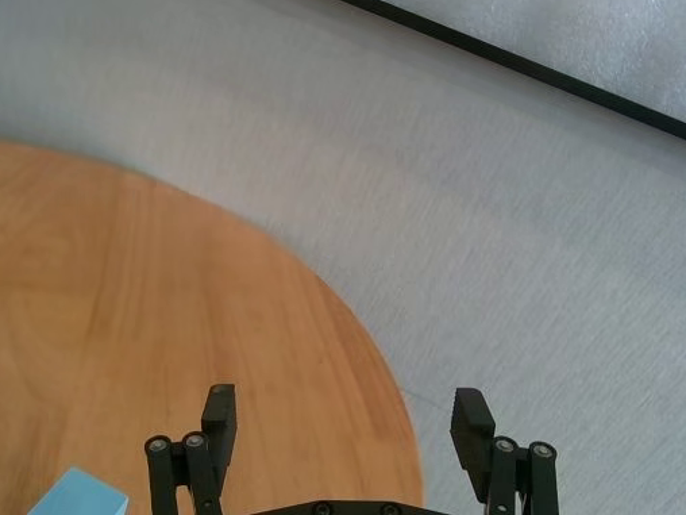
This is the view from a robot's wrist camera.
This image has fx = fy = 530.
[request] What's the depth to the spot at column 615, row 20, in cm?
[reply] 41.9
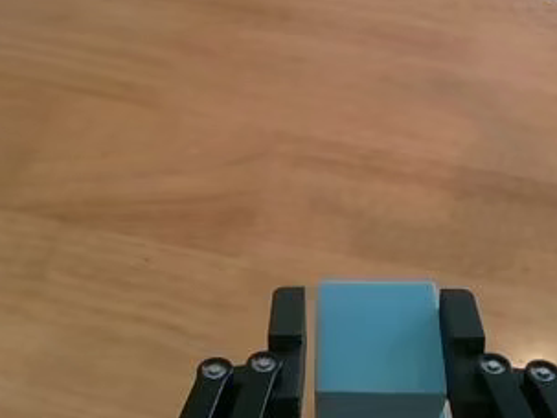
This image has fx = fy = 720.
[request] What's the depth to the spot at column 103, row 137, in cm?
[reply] 33.8
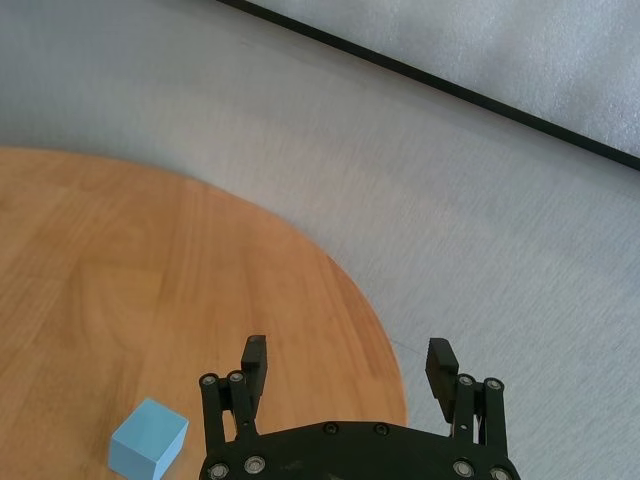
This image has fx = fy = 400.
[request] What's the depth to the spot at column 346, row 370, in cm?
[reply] 36.0
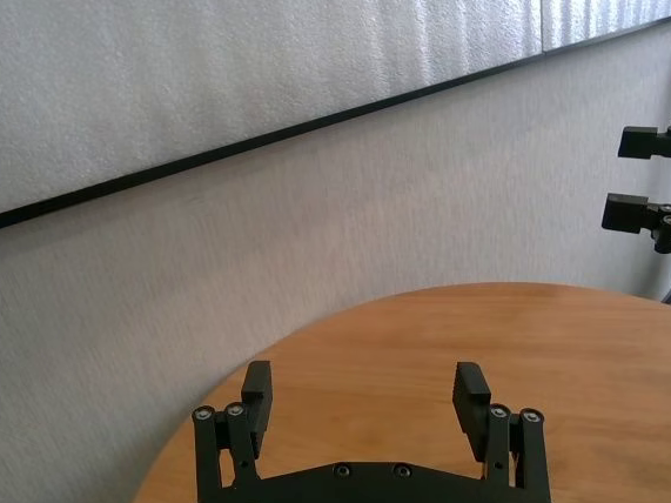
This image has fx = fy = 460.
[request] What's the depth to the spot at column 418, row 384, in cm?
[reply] 45.5
